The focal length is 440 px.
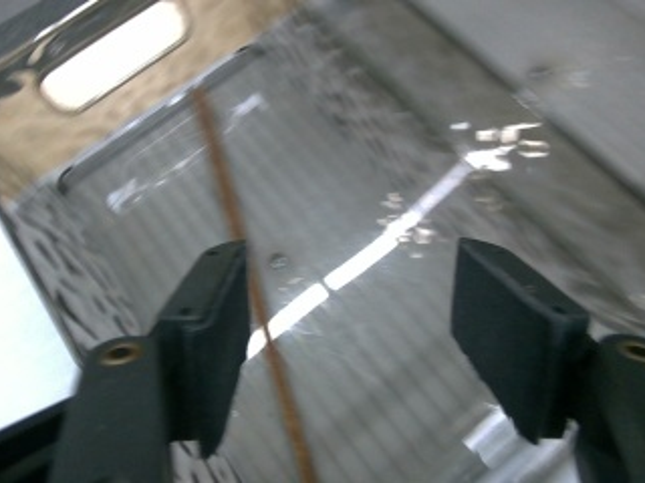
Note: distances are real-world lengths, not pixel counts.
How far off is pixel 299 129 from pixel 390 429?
0.166m

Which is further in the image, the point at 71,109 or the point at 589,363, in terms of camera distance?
the point at 71,109

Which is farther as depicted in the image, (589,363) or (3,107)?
(3,107)

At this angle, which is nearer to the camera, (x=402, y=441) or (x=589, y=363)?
(x=589, y=363)

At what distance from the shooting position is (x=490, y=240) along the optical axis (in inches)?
8.80

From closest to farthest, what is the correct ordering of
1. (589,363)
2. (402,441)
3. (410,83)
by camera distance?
(589,363) → (402,441) → (410,83)

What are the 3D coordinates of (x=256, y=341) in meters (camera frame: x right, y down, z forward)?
(-0.032, 0.049, 0.216)

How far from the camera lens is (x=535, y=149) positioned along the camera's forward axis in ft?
0.777

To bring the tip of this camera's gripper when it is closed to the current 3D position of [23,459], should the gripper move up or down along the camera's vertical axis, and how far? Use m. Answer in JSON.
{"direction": "down", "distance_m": 0.023}

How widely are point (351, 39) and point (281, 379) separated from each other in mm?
205

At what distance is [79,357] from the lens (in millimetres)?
147

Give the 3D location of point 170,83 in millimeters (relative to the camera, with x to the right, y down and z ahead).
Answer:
(-92, -96, 262)

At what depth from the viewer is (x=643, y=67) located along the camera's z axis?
0.249 metres

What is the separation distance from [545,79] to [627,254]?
0.108m

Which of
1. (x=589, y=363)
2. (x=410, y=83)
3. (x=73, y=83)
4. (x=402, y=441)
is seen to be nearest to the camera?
(x=589, y=363)

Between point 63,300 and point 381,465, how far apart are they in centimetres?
15.0

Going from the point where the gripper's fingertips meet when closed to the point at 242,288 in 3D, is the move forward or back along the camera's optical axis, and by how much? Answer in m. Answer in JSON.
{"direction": "back", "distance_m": 0.020}

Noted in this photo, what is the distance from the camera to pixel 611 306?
0.683 feet

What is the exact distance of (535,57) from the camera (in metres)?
0.257

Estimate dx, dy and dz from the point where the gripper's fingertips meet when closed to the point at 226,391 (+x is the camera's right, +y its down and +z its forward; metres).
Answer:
(-0.027, 0.021, -0.032)

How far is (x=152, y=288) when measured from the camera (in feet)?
0.753

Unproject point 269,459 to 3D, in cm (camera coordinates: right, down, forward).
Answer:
(-2.4, 9.9, 19.6)

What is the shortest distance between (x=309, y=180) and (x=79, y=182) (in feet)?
0.446

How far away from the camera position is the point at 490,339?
0.088 meters

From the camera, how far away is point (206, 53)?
26.2 centimetres

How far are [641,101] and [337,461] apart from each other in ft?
0.818

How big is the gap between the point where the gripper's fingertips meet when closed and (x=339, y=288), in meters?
0.109
